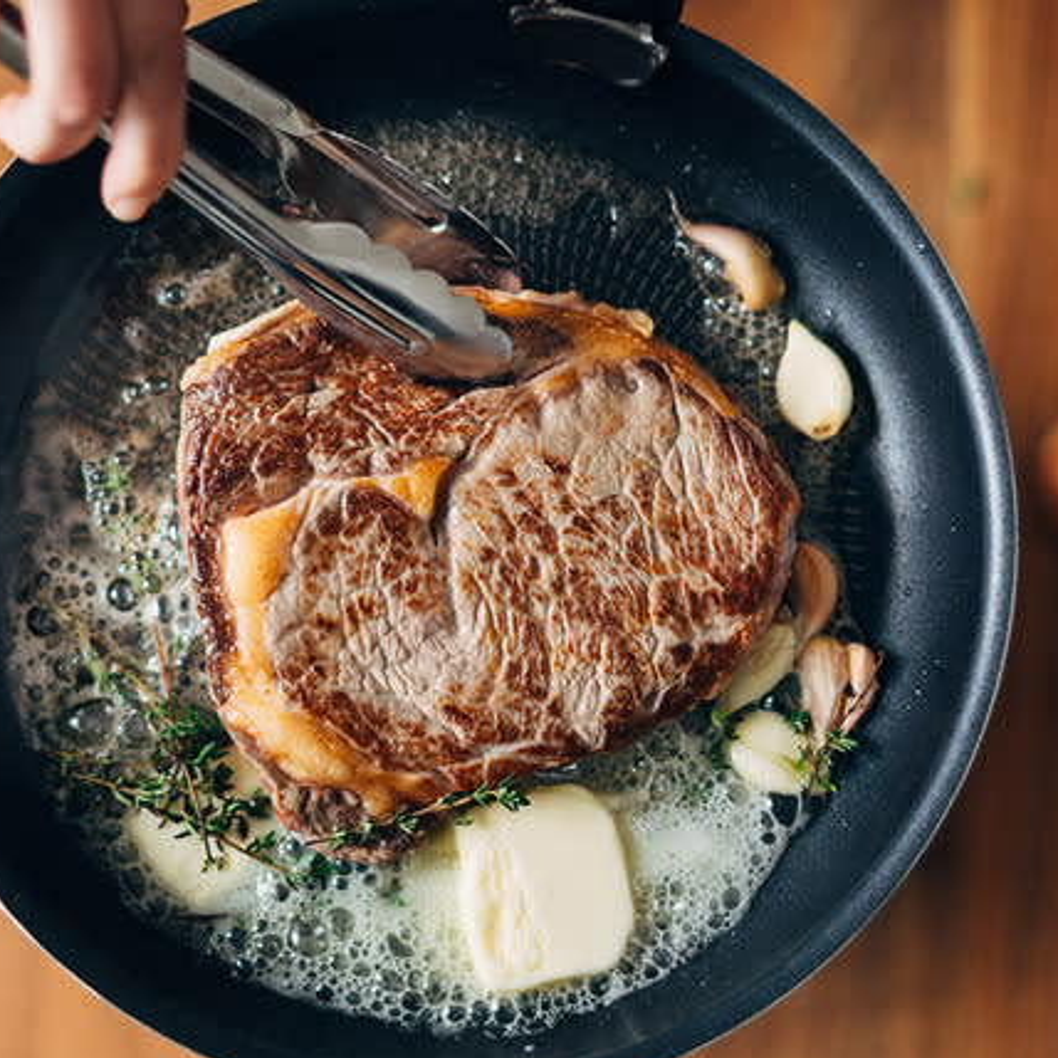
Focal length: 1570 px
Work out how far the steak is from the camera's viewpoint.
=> Roughly 0.38 meters.
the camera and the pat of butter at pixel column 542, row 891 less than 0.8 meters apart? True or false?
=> True.
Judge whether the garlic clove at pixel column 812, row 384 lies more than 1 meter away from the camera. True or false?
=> False.
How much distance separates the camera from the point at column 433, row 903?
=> Roughly 0.41 meters.
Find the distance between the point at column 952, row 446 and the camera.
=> Roughly 0.41 meters.
